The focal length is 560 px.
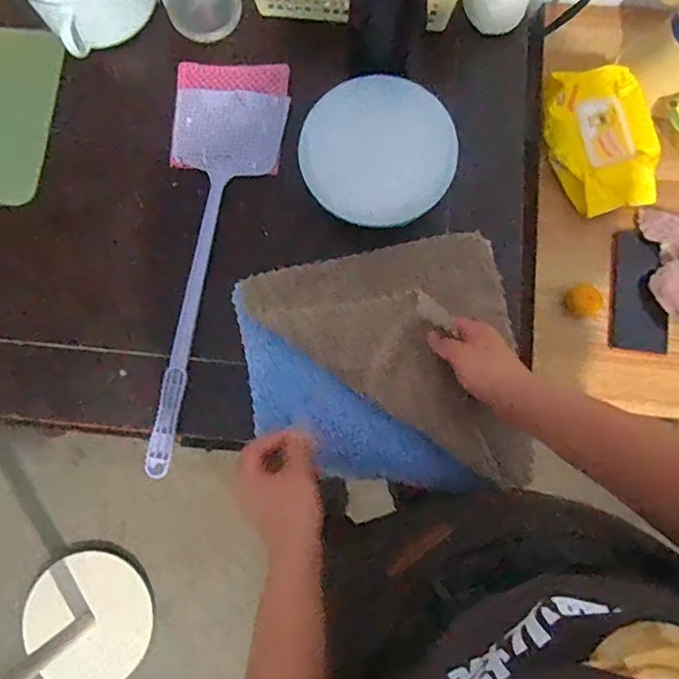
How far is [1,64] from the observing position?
751 millimetres

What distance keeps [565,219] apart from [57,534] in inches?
57.11

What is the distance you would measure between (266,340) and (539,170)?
0.45 meters

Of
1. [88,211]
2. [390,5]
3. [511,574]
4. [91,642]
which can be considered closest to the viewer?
[511,574]

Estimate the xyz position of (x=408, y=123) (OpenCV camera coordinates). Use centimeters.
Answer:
(8.0, -25.3, 64.7)

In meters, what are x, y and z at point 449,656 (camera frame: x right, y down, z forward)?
(0.070, 0.203, 0.371)

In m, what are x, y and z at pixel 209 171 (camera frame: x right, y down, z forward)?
(-0.165, -0.213, 0.698)

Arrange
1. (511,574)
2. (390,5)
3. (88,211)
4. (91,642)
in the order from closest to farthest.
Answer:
(511,574) < (390,5) < (88,211) < (91,642)

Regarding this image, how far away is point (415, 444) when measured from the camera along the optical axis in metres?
0.62

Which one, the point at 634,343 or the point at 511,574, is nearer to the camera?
the point at 511,574

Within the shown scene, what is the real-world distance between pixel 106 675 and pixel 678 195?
1.57 meters

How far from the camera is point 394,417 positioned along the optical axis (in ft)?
2.04

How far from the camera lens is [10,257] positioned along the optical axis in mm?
731

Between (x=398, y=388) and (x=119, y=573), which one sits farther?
(x=119, y=573)

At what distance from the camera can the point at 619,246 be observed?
0.78 metres

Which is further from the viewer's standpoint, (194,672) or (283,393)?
(194,672)

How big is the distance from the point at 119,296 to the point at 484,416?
501 millimetres

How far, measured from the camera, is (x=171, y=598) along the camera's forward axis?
145.3 centimetres

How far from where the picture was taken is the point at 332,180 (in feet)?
2.12

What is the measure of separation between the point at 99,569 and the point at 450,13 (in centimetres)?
145.5

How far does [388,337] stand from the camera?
24.76 inches

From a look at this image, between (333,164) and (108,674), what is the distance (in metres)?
1.37

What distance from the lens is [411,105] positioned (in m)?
0.64
